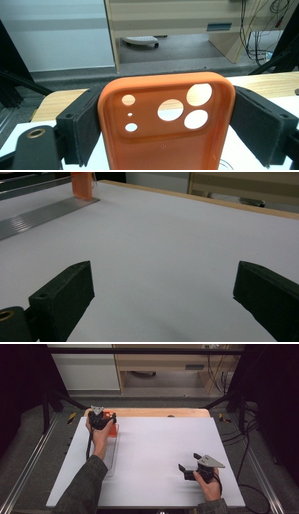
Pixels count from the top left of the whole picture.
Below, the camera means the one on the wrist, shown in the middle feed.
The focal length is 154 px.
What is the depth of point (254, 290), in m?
0.08
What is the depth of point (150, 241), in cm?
26.1
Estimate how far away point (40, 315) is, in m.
0.06
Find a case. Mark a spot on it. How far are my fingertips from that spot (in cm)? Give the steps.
Where the fingertips would meet: pixel (161, 266), depth ≈ 11.2 cm
Case: pixel (82, 184), depth ≈ 37.3 cm
Ahead = object depth − fingertip depth = 37.3 − 11.2 = 26.1 cm
Right of the fingertips ≈ -17.1 cm
Down from the fingertips ≈ -18.2 cm
Total distance = √(ahead² + right² + down²) = √(26.1² + (-17.1)² + (-18.2)²) = 36.1 cm
